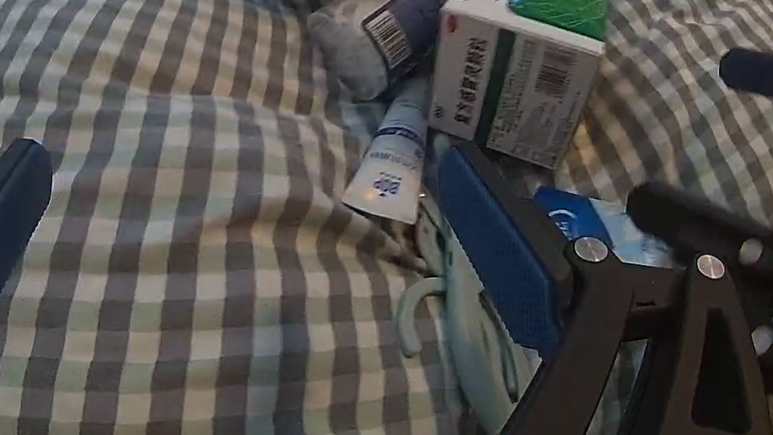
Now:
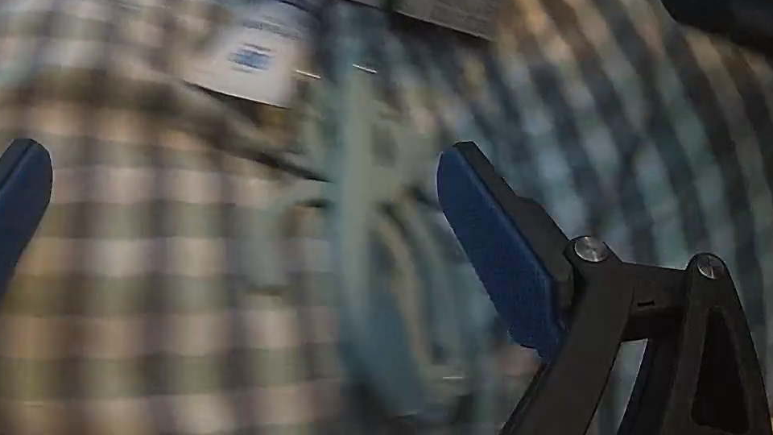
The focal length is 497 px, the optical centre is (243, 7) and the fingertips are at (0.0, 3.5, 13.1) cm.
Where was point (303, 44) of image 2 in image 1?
[419, 172]
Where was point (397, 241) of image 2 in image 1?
[487, 320]
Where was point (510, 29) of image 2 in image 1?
[567, 160]
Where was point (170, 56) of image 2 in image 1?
[334, 185]
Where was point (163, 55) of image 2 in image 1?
[328, 183]
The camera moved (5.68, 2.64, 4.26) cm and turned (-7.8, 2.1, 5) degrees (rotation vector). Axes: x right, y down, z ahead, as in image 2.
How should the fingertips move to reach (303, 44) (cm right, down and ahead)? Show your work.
Match in image 1: (419, 172)
Lens distortion: too large to triangulate
Depth ≈ 17.8 cm
Right of the camera = (x − centre x) × depth ÷ focal length = (303 − 243) × 17.8 ÷ 497 = 2.1 cm
Down from the camera = (y − centre y) × depth ÷ focal length = (44 − 7) × 17.8 ÷ 497 = 1.3 cm
From the fingertips = (right, down, depth) − fingertips = (2.1, 1.3, 17.8) − (0.0, 3.5, 13.1) = (2.1, -2.2, 4.7) cm
Would the fingertips close on that exact spot? no
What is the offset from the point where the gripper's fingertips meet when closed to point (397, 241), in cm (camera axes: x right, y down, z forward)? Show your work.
Match in image 1: (487, 320)
Lens distortion: too large to triangulate
Depth ≈ 13.2 cm
Right of the camera ≈ 4.6 cm
Down from the camera ≈ 7.0 cm
From the fingertips = (right, down, depth) − fingertips = (4.6, 7.0, 13.2) − (0.0, 3.5, 13.1) = (4.6, 3.5, 0.1) cm
Would the fingertips close on that exact spot? no
